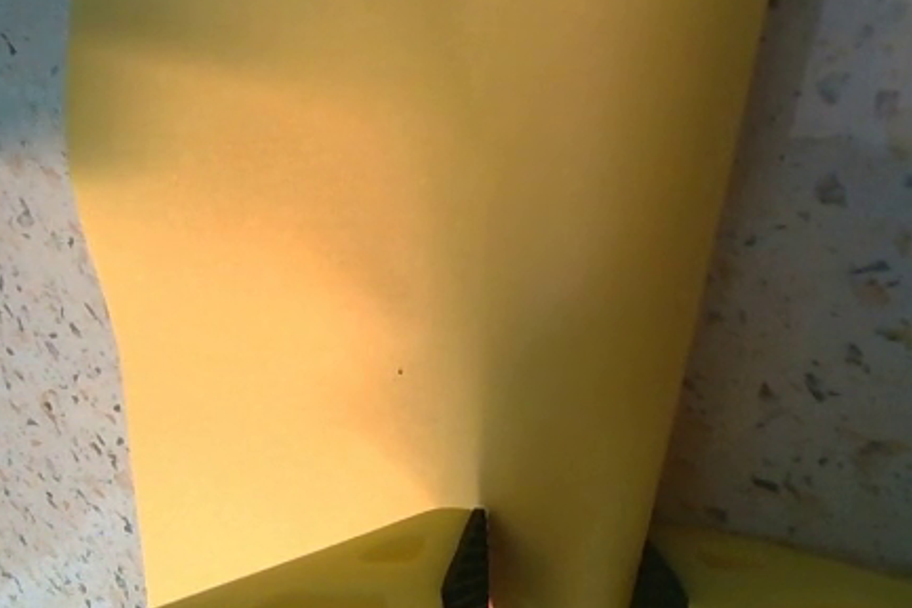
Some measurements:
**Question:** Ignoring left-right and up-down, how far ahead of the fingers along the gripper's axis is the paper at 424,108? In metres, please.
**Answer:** 0.012 m

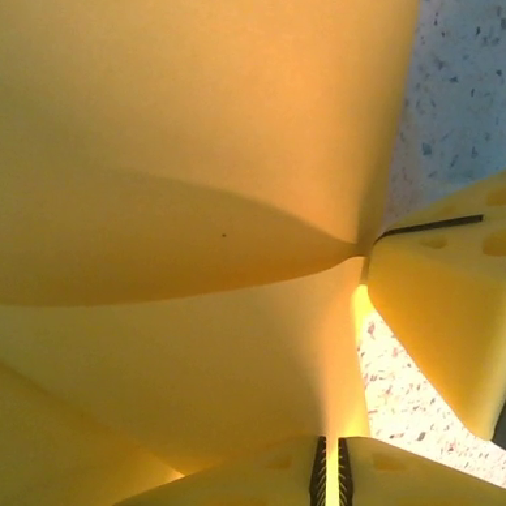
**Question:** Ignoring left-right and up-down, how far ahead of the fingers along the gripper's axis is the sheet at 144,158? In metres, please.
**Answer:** 0.007 m

